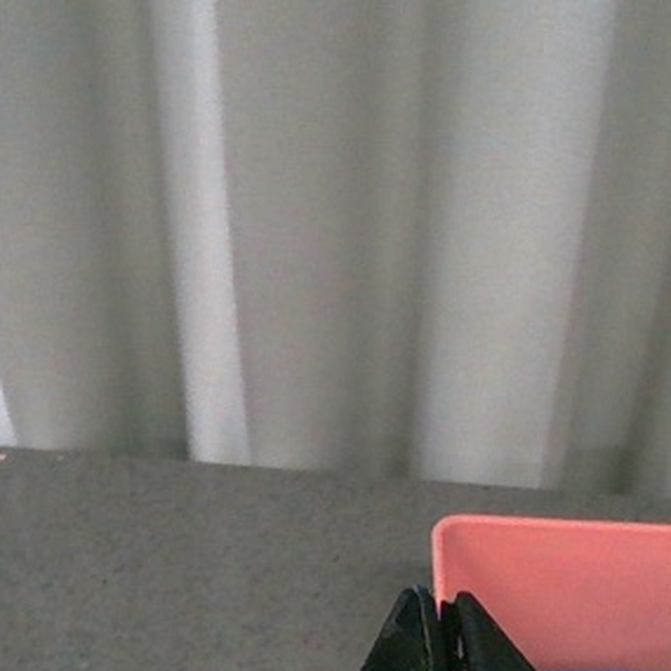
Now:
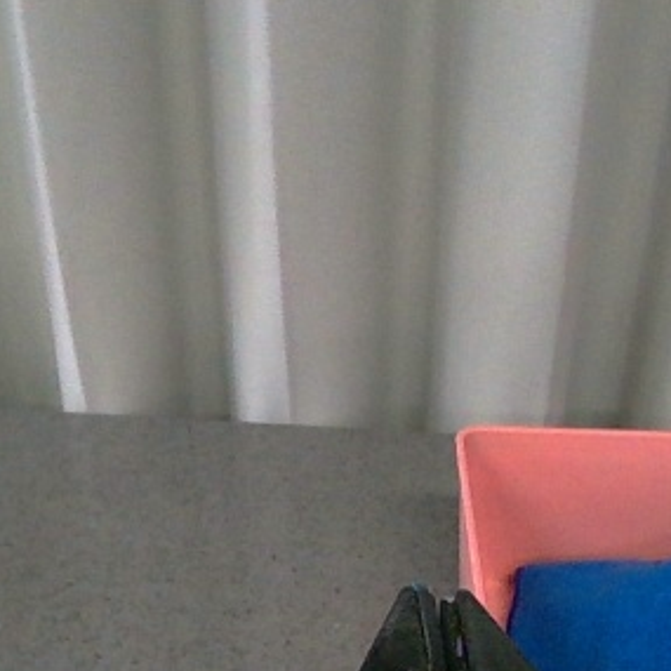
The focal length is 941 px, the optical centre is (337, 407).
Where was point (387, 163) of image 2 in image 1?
[362, 173]
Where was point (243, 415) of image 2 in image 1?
[196, 453]
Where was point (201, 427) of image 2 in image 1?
[146, 467]
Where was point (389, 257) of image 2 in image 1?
[364, 281]
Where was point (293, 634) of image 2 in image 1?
out of view
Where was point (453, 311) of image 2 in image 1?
[437, 345]
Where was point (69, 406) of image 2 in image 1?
out of view
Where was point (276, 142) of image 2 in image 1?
[228, 148]
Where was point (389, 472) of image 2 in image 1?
[359, 530]
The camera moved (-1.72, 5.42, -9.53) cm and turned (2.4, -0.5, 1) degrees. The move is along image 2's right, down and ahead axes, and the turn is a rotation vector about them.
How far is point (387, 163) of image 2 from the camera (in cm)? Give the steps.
In image 1: (362, 173)
Lens distortion: small
Without the rotation = (362, 173) rotated by (-2.4, 0.5, -1) degrees = (366, 214)
Parallax in y = 214 - 163 = 51 px
Pixels from centre = 214 - 407 = -193 px
Depth = (focal length × move down - pixels from centre × move ahead) / parallax = (941 × 5.42 - (-193) × (-9.53)) / 51 = (5100.22 - 1839.29) / 51 = 3260.93 / 51 = 63.9 cm
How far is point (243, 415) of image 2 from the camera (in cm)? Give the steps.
In image 1: (196, 453)
Lens distortion: small
Without the rotation = (196, 453) rotated by (-2.4, 0.5, -1) degrees = (205, 495)
Parallax in y = 495 - 415 = 80 px
Pixels from centre = 495 - 407 = 88 px
Depth = (focal length × move down - pixels from centre × move ahead) / parallax = (941 × 5.42 - 88 × (-9.53)) / 80 = (5100.22 - (-838.64)) / 80 = 5938.86 / 80 = 74.2 cm
